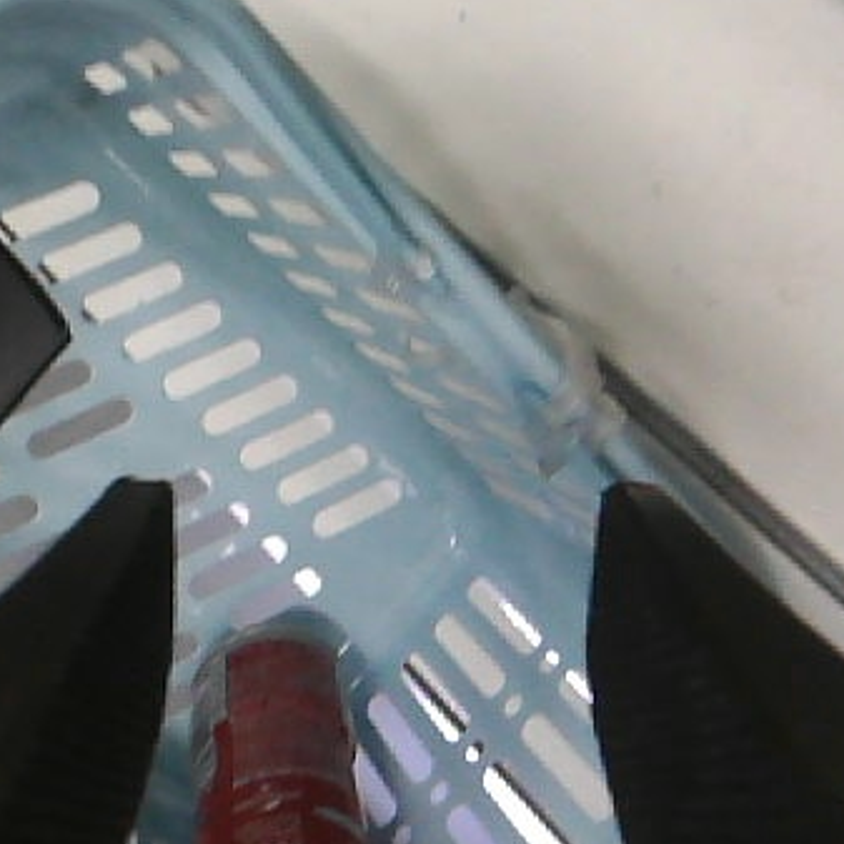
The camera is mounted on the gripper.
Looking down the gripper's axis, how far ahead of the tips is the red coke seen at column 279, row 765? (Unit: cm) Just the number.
16.1
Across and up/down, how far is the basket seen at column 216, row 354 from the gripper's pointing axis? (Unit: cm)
5.2 left, 9.9 down
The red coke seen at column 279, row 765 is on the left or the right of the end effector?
left
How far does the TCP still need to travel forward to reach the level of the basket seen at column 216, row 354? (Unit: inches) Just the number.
10.2
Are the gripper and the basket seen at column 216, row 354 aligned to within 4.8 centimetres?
no
